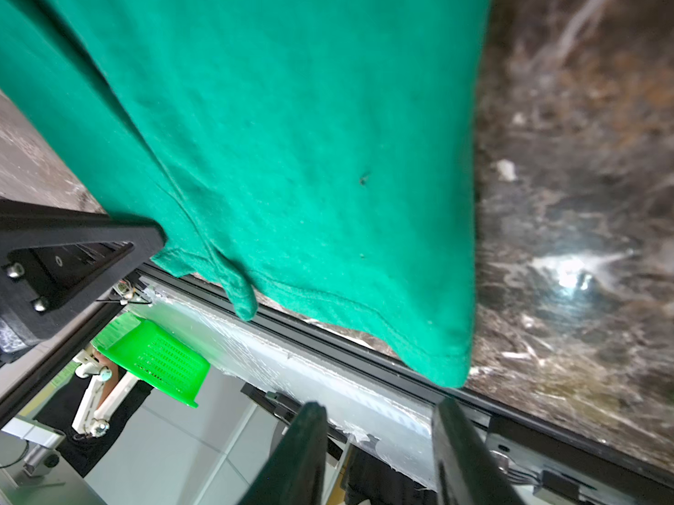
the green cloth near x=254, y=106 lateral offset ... Left: 3.1 cm.
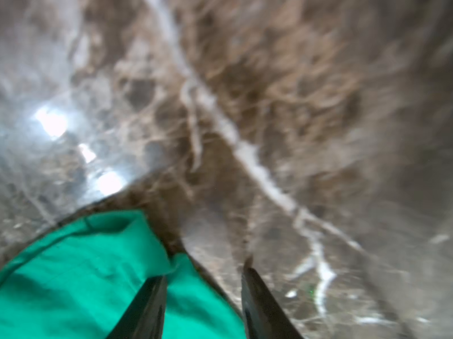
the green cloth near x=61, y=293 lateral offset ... Left: 7.2 cm.
